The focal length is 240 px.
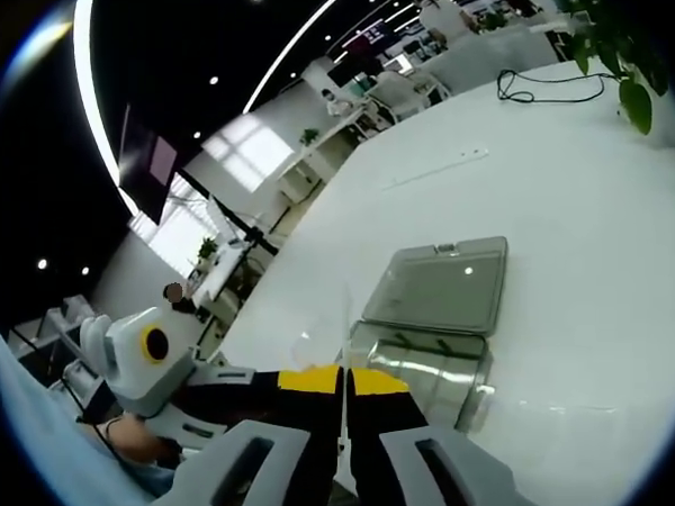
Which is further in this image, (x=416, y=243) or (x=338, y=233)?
(x=338, y=233)

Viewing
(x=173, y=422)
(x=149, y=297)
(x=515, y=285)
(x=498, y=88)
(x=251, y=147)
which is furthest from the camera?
(x=251, y=147)

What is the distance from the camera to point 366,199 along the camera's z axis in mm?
630

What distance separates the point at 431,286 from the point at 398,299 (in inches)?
1.73

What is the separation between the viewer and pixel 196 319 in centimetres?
348.0

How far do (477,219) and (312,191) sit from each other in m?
4.774

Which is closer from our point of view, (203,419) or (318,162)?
(203,419)

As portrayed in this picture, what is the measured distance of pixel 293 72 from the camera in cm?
448.8

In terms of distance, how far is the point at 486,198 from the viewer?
12.20 inches

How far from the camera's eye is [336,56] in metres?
4.228

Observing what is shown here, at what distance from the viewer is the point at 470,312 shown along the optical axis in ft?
0.647

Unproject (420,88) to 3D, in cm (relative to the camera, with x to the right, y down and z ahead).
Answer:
(68.6, -141.0, 158.2)

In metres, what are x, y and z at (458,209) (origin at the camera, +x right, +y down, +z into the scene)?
(0.193, -0.071, 0.344)

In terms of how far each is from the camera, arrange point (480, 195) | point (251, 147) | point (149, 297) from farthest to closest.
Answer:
1. point (251, 147)
2. point (149, 297)
3. point (480, 195)

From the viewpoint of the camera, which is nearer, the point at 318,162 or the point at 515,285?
the point at 515,285

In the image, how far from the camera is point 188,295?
3.028 m

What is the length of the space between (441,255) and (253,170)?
519.3cm

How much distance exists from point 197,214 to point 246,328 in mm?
4387

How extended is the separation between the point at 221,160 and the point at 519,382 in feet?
17.861

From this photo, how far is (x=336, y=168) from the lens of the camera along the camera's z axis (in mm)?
3687

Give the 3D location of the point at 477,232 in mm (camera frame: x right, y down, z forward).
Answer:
(192, -30, 286)

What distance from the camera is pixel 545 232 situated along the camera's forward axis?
0.201 m

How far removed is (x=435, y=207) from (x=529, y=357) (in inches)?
11.82
